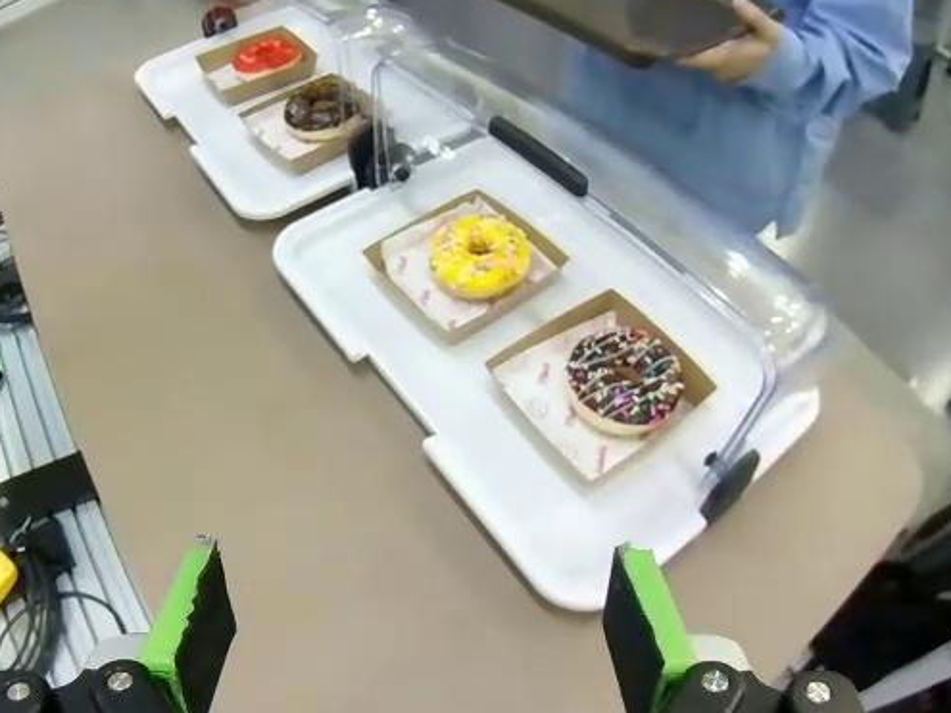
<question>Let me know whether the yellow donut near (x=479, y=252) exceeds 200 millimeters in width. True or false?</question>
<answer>False</answer>
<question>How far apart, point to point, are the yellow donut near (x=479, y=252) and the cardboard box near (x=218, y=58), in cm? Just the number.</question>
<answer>54.7</answer>
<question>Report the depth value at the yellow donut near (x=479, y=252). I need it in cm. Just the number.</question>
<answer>64.7</answer>
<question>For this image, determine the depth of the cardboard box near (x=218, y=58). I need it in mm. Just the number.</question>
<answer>926</answer>
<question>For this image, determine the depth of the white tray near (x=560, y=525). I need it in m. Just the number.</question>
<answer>0.487</answer>
